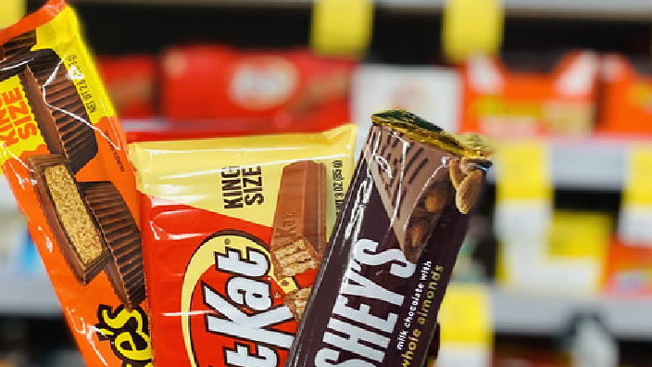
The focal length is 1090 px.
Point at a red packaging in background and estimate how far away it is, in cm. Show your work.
Position in the image: (257, 87)
Edges: (161, 81), (348, 94)
Apparent size = √((348 - 161)² + (94 - 81)²) = 187 px
Actual size ≈ 17.7 cm
Depth = focal length × actual size / apparent size = 1090 × 17.7 / 187 = 103.2 cm
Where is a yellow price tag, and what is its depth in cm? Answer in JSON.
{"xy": [650, 196], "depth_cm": 99.8}
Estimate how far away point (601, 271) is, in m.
1.071
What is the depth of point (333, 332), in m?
0.655
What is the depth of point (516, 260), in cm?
105.8
